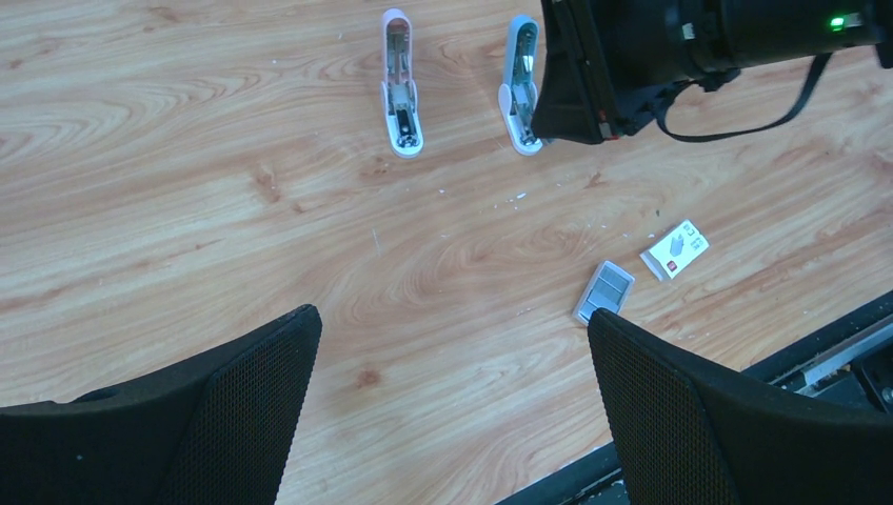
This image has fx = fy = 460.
- the grey staple block at (604, 290) horizontal offset from tool tip: 12.2 cm to the right
- TCP to the grey staple block at (604, 290) along tool axis: 13.9 cm
